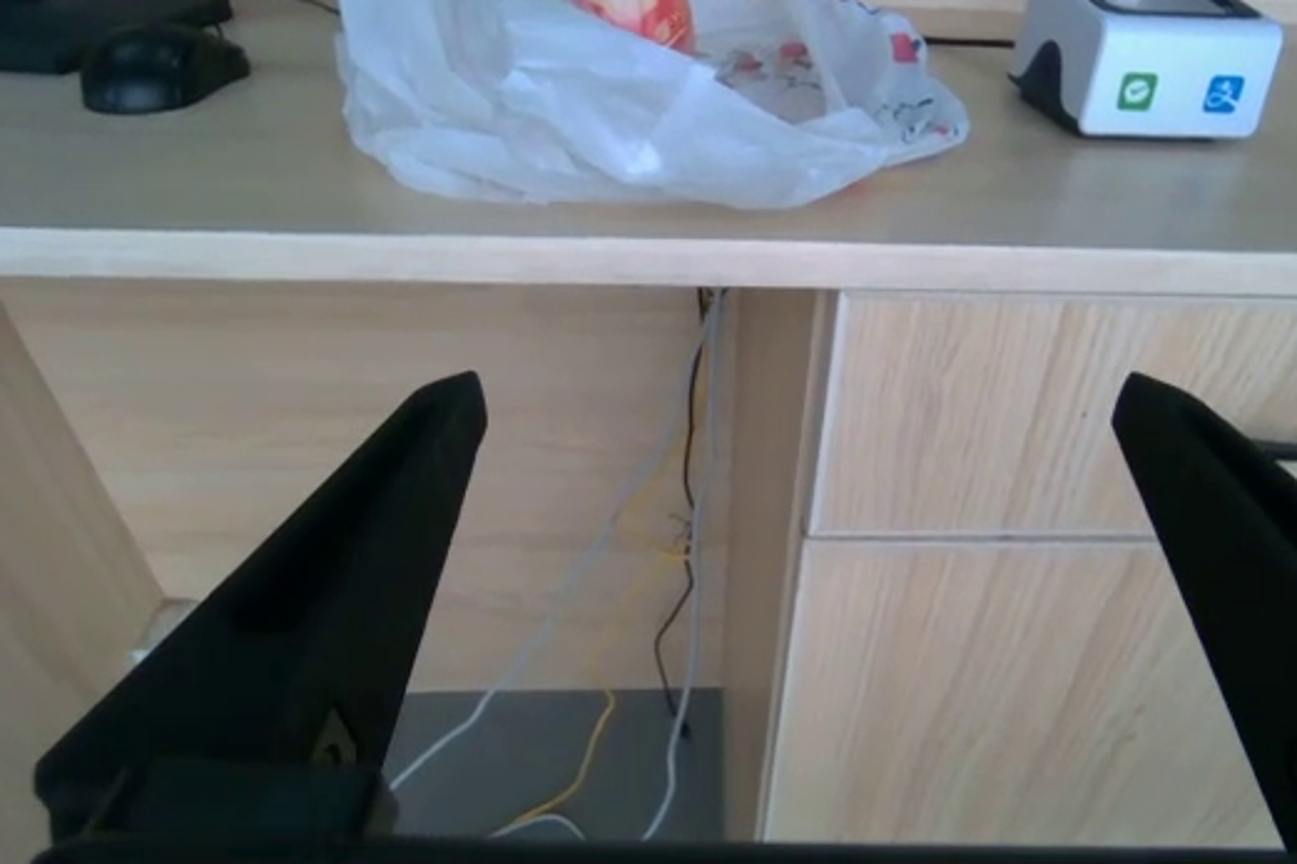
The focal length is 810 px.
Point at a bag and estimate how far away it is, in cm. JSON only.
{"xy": [516, 103], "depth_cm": 24.0}
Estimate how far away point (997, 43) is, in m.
0.574
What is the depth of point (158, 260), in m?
0.298
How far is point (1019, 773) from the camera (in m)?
0.528
